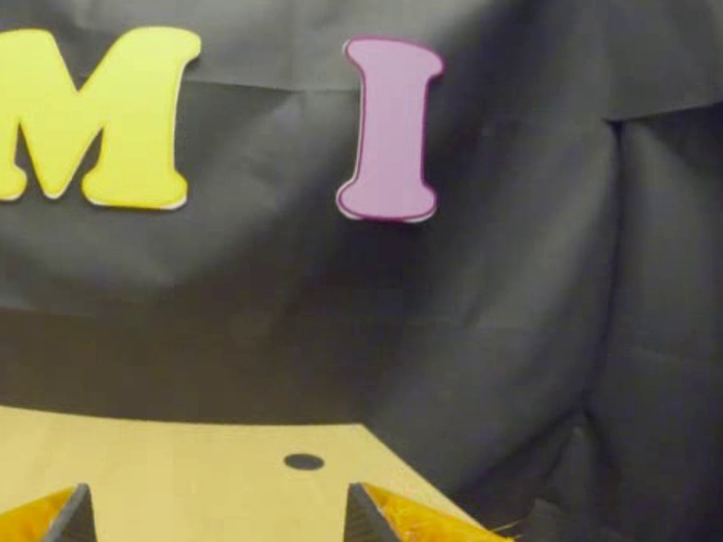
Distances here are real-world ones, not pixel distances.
A straight line from pixel [557, 43] to pixel [595, 237] would be 0.385m long.
Pixel [434, 302] lies at a distance from pixel [367, 72] of about 0.392m.
Out of pixel [557, 43] and pixel [367, 72], the one further from the camera is pixel [557, 43].
The vector from pixel [411, 71] to pixel [298, 215] has a length of 0.293m.
The z-distance from the camera to pixel [595, 237] is 0.799m.
The depth of pixel [434, 302] is 0.773m.
Pixel [24, 189] lies at roughly 0.633m from the camera.
